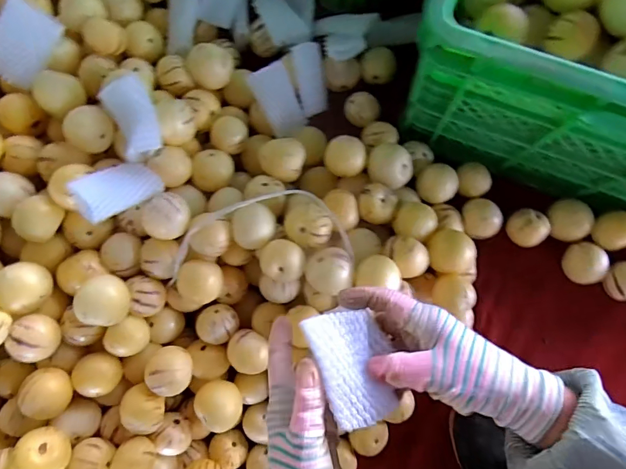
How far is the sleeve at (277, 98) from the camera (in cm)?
55.1
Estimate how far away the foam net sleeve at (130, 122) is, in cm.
46.4
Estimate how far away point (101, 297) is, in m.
0.436
